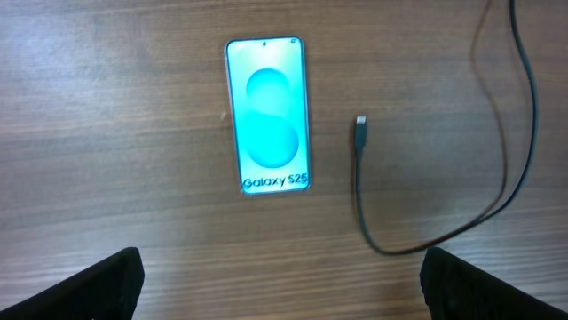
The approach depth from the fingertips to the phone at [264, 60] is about 20.3 centimeters.
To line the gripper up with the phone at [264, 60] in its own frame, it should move 1.8 centimeters left and 3.9 centimeters up.
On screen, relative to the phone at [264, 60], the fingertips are lower.
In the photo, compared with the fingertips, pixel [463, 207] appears higher.
